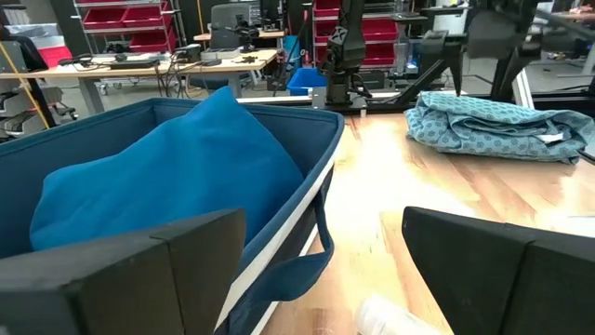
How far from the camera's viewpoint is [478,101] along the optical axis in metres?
0.481

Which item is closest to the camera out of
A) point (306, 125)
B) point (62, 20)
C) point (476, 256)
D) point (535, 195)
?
point (476, 256)

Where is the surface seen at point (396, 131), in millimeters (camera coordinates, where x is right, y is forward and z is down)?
(190, 594, -76)

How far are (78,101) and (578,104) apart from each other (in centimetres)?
372.7

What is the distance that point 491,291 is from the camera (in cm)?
6.6

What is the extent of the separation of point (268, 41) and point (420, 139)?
3309 mm

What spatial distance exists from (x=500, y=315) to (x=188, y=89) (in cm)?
249.9

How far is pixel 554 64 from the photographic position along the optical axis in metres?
3.737

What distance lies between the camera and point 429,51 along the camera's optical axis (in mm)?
463

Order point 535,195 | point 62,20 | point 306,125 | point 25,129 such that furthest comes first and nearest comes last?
point 62,20 → point 25,129 → point 535,195 → point 306,125

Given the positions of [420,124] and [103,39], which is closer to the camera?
[420,124]

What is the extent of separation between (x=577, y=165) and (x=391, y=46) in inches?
137.24

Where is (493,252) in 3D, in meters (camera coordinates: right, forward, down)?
(0.042, 0.065, 0.018)

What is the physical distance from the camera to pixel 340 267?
11.76 inches

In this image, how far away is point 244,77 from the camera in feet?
8.114

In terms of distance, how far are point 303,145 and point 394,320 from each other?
7.41 inches

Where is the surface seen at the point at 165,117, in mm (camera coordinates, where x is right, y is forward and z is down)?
(-172, 386, -67)

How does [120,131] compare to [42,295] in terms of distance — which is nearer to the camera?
[42,295]

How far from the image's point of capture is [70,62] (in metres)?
2.076

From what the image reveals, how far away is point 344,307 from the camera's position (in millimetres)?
259

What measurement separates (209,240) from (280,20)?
12.494ft

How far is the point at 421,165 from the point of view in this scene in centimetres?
47.2

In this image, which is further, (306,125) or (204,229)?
(306,125)
